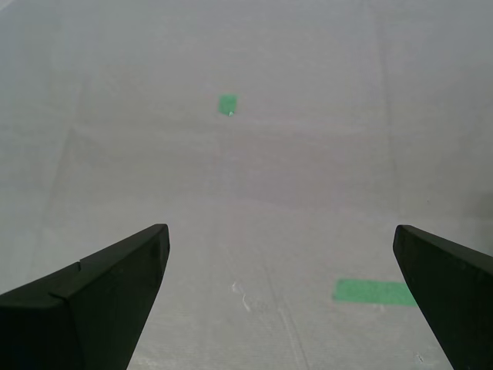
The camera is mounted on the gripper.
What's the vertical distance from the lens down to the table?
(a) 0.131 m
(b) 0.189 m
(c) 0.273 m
c
